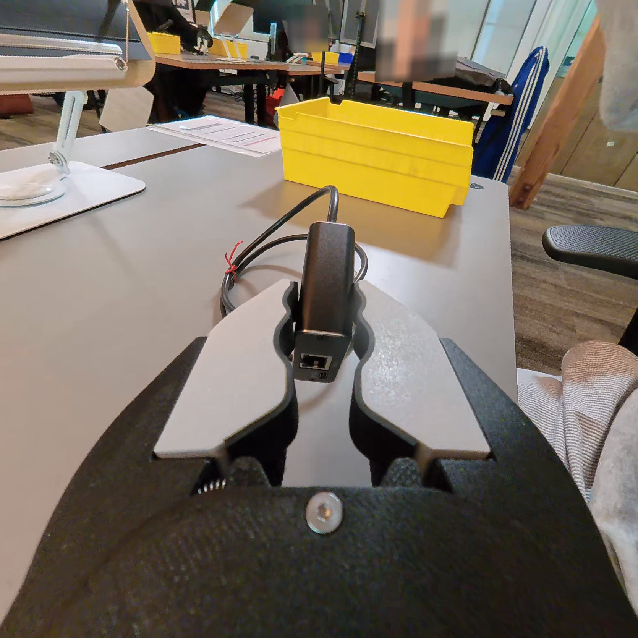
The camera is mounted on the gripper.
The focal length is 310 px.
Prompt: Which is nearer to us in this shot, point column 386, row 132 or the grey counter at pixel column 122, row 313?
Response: the grey counter at pixel column 122, row 313

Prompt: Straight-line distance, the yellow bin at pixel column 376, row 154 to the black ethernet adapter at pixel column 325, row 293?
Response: 381 mm

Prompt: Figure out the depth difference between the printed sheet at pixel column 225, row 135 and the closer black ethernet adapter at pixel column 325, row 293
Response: 561 mm

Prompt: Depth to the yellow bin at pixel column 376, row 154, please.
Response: 416 mm

